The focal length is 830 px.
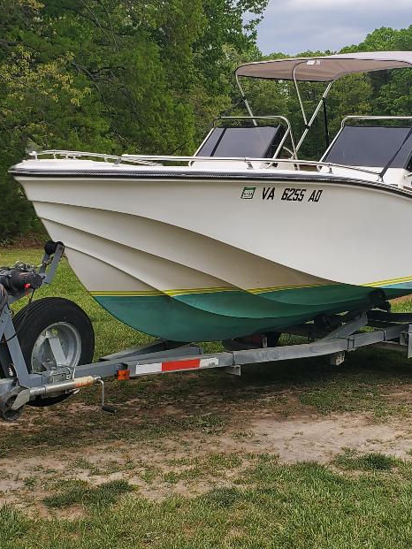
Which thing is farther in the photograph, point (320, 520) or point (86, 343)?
point (86, 343)

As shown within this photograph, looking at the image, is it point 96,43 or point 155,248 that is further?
point 96,43

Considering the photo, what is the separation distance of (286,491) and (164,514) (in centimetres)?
77

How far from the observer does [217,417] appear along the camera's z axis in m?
6.84

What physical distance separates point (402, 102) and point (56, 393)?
592 cm

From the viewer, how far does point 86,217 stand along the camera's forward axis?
5982 mm

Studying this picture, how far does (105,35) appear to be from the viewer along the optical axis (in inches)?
942

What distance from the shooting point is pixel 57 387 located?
5541mm

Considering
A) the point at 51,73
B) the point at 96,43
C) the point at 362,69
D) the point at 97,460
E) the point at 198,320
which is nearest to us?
the point at 97,460

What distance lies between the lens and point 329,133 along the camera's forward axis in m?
9.41

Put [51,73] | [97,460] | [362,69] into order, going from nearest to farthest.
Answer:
[97,460] < [362,69] < [51,73]

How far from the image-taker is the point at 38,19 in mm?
21656

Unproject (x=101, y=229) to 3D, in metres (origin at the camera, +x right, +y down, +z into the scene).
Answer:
(-0.75, -0.32, 6.03)

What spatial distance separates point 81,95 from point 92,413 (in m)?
15.6

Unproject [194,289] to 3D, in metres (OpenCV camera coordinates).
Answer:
(-0.09, 0.12, 6.51)

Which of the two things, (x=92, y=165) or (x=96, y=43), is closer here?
(x=92, y=165)

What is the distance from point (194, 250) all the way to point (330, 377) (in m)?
2.72

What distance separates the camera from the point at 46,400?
6.14 m

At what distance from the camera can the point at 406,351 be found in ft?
26.2

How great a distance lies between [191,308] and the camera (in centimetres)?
662

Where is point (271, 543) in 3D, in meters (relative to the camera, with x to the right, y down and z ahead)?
(0.33, 1.35, 4.14)

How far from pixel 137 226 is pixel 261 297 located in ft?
4.36

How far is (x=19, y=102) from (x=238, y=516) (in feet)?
60.1
